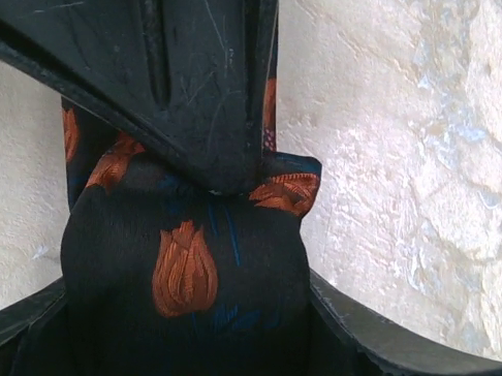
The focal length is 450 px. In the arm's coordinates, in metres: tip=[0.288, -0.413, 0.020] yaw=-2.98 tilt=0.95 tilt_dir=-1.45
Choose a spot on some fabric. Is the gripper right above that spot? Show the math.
Fabric: at (186, 271)
Going straight down, the gripper lands at: (196, 263)
Error right in the picture ≈ -0.003 m
Error up in the picture ≈ 0.001 m
Picture right, in the arm's axes = (cos(yaw), sin(yaw)) = (cos(-2.98), sin(-2.98)) = (-0.987, -0.161)
Picture up, in the arm's axes = (-sin(yaw), cos(yaw)) = (0.161, -0.987)
Move = error right × picture right + error up × picture up = -0.003 × (-0.987, -0.161) + 0.001 × (0.161, -0.987) = (0.003, -0.001) m
Goal = tip + move = (0.288, -0.413) + (0.003, -0.001) = (0.291, -0.414) m
Length of the move = √(0.003² + (-0.001)²) = 0.003 m
Lined up (within 0.02 m)? 0.003 < 0.02, so yes
